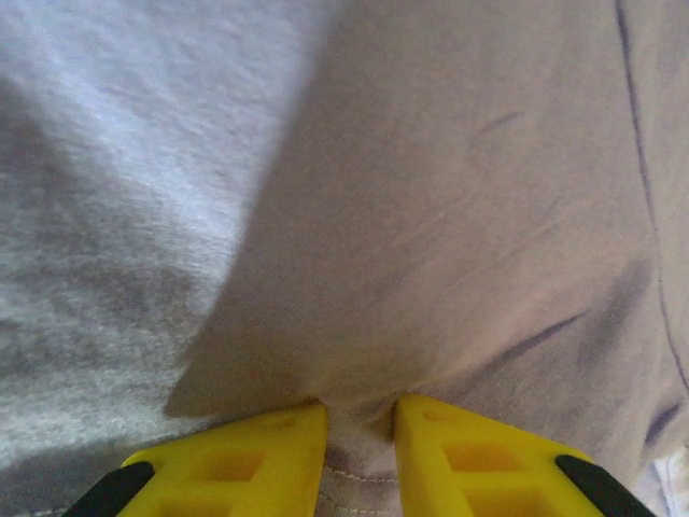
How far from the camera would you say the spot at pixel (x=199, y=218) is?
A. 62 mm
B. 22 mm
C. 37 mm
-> A
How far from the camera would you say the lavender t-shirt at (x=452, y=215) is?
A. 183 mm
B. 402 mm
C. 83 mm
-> C
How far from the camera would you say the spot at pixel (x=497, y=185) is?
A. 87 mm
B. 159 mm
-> A
